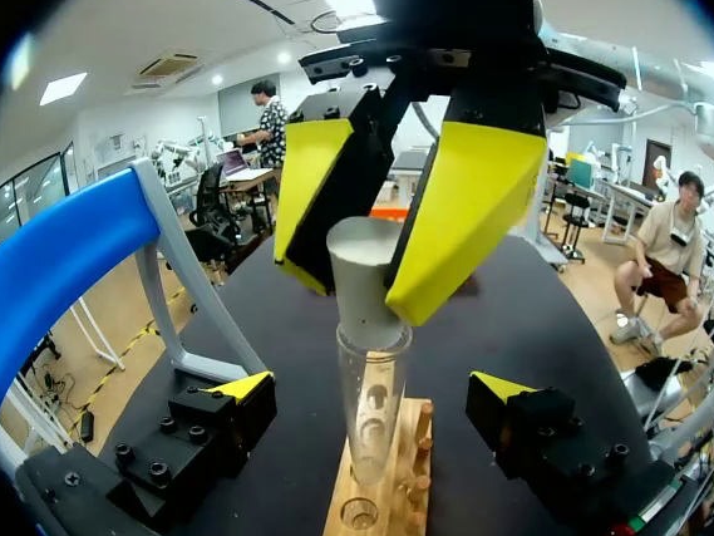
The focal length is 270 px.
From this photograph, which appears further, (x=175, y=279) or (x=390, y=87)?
(x=175, y=279)

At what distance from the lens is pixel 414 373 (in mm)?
292

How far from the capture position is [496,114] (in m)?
0.063

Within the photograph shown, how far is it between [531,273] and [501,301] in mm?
149

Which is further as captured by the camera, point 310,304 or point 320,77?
point 310,304

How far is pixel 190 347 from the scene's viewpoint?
1.114 feet

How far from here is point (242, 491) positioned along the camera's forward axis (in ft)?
0.549

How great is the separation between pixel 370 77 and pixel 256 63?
16.887 ft

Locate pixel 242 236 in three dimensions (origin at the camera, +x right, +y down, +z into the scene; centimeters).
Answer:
(-111.8, -31.3, 243.2)

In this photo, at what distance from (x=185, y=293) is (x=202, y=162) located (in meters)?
1.339

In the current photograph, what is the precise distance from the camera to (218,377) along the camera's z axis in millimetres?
280

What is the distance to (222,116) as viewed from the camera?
16.348 feet

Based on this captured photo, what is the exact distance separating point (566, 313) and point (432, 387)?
0.291m

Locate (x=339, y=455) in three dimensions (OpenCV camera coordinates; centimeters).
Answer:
(-1.9, 17.8, 20.9)

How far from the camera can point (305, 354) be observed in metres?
0.329

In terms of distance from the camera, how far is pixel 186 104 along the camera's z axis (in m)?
3.962

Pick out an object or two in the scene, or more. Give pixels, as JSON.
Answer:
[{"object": "stopper", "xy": [359, 271]}, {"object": "rack", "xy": [395, 517]}]

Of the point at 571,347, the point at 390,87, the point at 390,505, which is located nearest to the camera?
the point at 390,87
